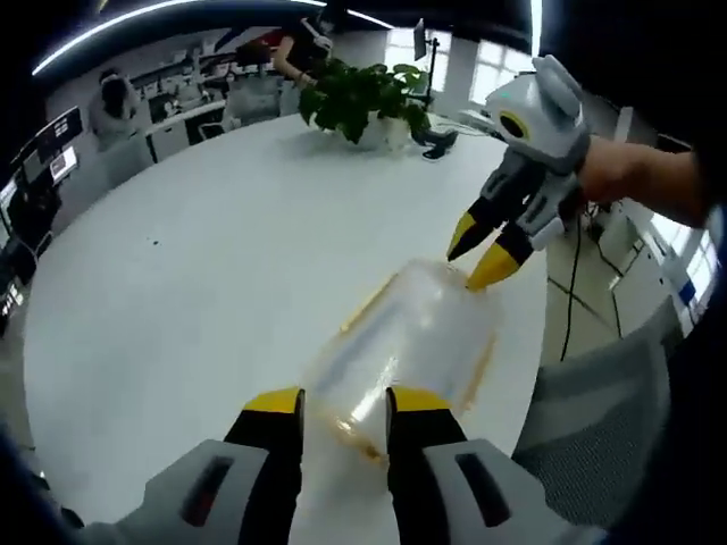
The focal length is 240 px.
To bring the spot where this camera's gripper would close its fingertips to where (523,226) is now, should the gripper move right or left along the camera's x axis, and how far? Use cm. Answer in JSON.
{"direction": "right", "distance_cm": 13.4}

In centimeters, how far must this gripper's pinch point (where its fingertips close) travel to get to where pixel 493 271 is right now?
13.4

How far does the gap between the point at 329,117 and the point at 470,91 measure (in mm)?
5291

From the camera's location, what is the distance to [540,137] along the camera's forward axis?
11.0 cm

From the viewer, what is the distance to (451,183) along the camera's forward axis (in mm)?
539

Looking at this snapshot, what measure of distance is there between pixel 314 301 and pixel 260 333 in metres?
0.072

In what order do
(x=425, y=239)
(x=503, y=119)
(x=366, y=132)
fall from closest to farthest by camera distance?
(x=503, y=119) < (x=425, y=239) < (x=366, y=132)

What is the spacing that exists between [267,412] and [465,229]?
0.703 feet

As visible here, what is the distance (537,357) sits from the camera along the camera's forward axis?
23.7 cm

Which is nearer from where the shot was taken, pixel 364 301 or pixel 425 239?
pixel 364 301

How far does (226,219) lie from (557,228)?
0.448m

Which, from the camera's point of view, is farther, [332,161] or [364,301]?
[332,161]

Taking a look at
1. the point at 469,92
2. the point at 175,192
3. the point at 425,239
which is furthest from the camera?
the point at 469,92

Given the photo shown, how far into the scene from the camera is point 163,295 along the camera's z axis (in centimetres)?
25.2

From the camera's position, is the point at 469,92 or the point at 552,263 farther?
the point at 469,92

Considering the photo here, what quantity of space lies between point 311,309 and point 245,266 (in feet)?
0.379

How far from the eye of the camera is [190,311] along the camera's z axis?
24.4 cm

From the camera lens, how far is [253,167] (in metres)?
0.519

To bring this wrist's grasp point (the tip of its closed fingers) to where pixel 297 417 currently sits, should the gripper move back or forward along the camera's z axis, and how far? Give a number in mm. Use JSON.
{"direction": "back", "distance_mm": 42}

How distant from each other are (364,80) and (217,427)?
69.6cm

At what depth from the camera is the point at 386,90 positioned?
46.8 centimetres

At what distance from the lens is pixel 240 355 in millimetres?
218

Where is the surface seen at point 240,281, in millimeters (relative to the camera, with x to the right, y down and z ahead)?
(-147, 7, 284)

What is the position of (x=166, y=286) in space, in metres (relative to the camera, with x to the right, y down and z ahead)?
(-0.268, 0.016, 0.263)

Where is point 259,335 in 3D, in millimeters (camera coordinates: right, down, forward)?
(-102, 64, 237)

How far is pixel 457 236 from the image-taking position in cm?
22.0

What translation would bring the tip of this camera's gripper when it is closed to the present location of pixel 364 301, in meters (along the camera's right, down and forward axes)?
(0.012, -0.020, 0.155)
